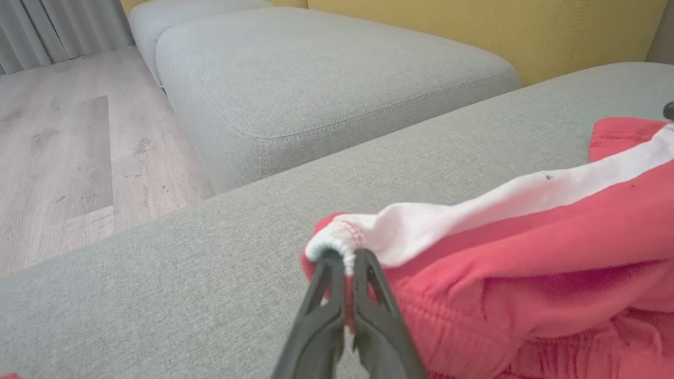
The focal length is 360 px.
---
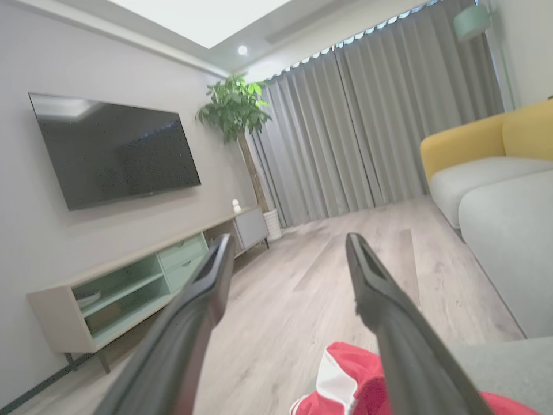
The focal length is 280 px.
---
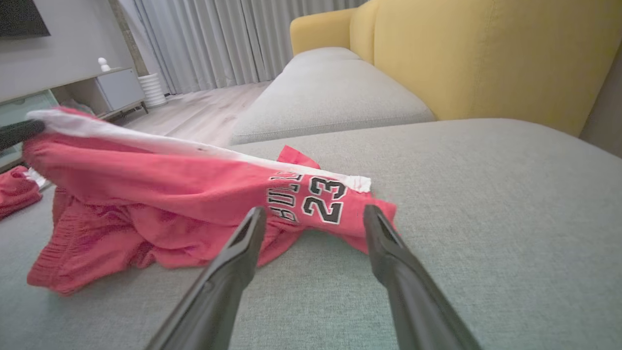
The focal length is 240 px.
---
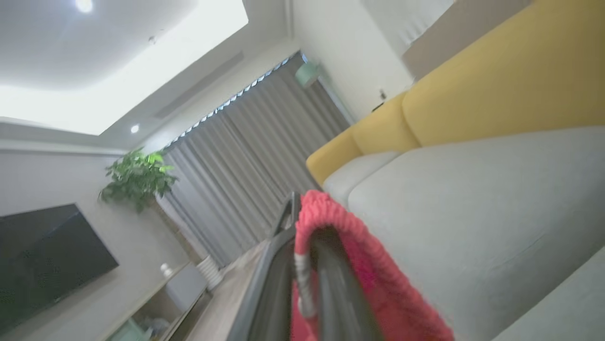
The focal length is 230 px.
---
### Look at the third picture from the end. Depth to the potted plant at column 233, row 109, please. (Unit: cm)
307.1 centimetres

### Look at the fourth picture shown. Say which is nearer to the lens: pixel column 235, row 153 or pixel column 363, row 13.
Pixel column 363, row 13

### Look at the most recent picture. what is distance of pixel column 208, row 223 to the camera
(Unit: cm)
348.7 centimetres

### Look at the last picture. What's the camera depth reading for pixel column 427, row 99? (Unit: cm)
115.2 centimetres

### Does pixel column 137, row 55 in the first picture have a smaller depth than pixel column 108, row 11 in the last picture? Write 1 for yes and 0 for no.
0

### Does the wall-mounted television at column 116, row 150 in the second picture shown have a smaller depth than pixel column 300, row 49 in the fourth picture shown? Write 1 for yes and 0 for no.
1

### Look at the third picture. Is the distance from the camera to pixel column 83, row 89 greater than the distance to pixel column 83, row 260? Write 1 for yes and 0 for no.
1

